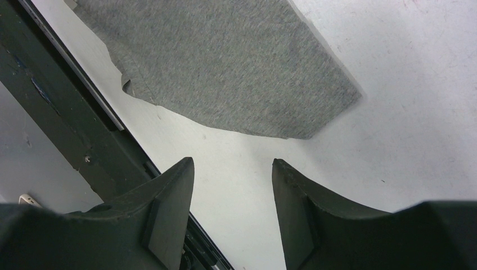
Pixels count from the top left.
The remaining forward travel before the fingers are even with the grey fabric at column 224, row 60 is 10.2 cm.
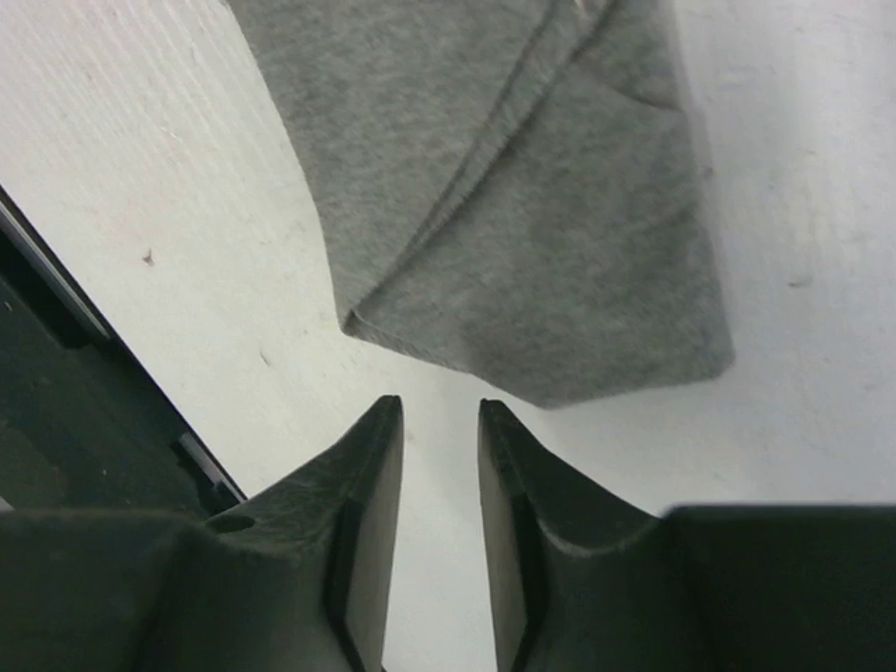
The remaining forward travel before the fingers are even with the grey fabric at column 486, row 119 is 4.4 cm.
